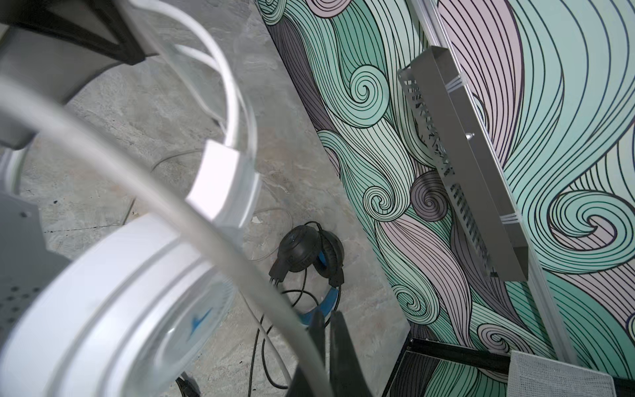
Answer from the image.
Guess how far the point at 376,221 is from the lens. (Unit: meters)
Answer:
0.724m
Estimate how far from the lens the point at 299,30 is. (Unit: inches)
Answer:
25.6in
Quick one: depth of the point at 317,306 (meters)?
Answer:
0.539m
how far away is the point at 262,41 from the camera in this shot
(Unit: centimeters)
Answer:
65.6cm
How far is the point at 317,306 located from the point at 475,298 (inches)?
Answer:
16.9in
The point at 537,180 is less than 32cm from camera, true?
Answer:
no
